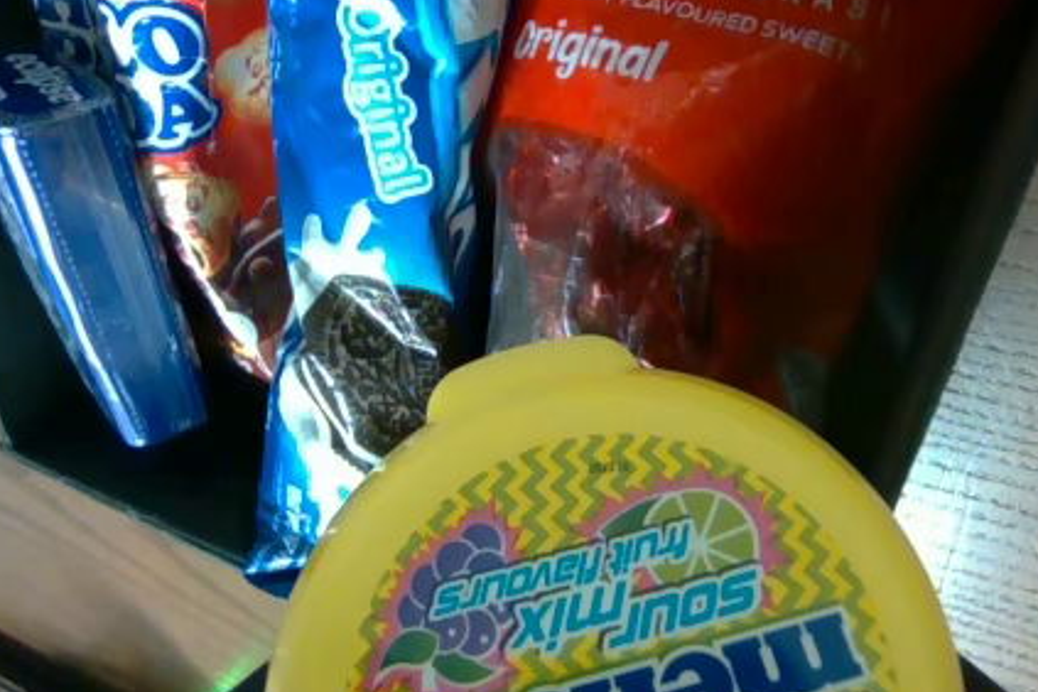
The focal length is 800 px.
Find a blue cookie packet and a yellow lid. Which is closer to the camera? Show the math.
Blue cookie packet: pixel (35, 109), depth ≈ 13.6 cm
Yellow lid: pixel (614, 636), depth ≈ 6.7 cm
Depths: 6.7 < 13.6
Answer: yellow lid
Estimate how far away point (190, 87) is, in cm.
14.5
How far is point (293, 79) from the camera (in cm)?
13.2
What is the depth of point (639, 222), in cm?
13.0
